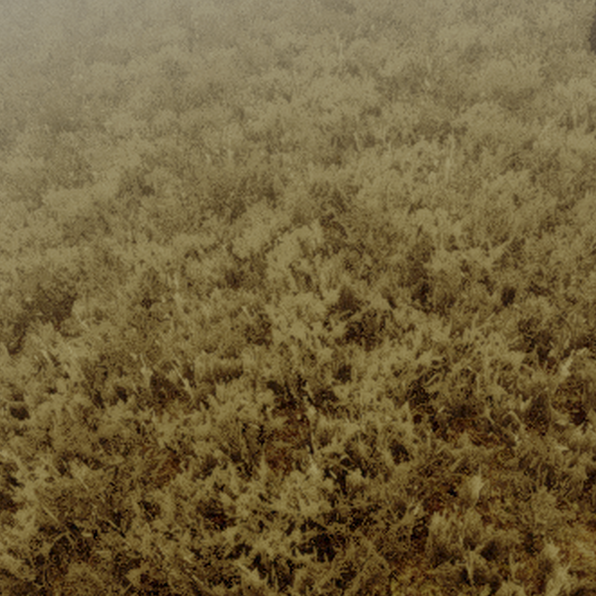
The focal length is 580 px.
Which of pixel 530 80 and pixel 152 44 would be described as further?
pixel 152 44

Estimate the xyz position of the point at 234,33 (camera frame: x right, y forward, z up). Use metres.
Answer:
(-1.25, 11.45, 4.62)

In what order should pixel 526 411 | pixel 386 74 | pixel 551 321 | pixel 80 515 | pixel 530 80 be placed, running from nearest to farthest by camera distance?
pixel 80 515 → pixel 526 411 → pixel 551 321 → pixel 530 80 → pixel 386 74

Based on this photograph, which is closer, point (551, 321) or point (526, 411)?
point (526, 411)

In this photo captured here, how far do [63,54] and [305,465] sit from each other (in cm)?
1113

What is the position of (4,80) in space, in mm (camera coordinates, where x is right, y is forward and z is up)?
(-5533, 11119, 3945)

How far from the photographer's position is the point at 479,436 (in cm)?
394

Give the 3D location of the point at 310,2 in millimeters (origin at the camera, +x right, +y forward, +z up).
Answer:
(96, 10982, 4818)

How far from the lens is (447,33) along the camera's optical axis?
861 centimetres

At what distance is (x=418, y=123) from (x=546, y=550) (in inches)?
196

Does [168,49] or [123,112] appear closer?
[123,112]

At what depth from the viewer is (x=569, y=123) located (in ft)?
22.3

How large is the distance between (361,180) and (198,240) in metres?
1.68

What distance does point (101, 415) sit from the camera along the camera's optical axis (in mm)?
4289

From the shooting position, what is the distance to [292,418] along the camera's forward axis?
4.30 meters

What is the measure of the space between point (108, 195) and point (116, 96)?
4636 millimetres

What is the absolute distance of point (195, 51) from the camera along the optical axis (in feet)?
36.3

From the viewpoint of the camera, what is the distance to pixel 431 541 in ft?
10.3

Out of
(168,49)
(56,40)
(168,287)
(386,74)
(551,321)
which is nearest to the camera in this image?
(551,321)

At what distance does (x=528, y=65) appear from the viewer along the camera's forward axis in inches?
278

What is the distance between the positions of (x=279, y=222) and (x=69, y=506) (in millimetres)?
3452

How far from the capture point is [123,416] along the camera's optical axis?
4103mm

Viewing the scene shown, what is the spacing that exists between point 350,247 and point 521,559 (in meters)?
3.19
